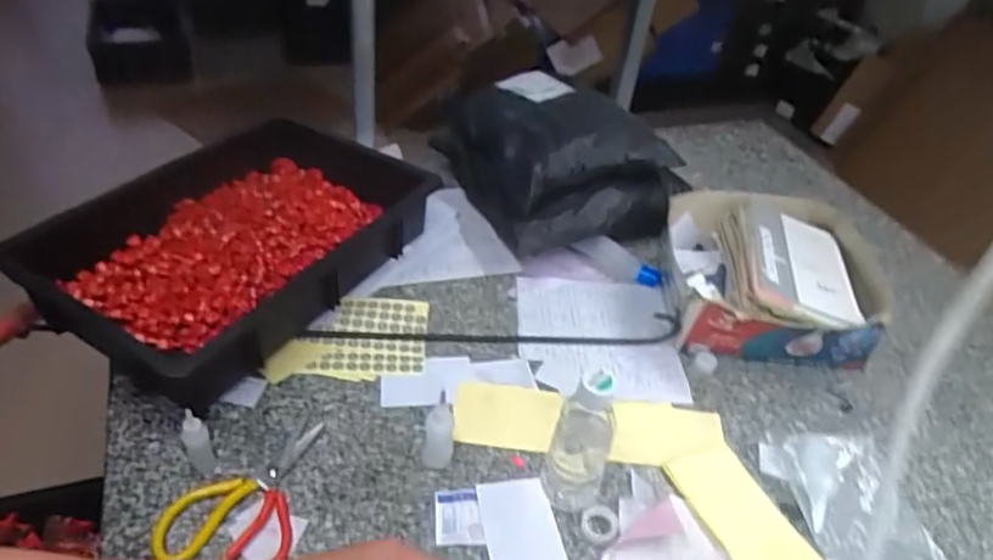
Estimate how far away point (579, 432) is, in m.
0.634
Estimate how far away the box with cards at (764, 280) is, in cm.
92.7
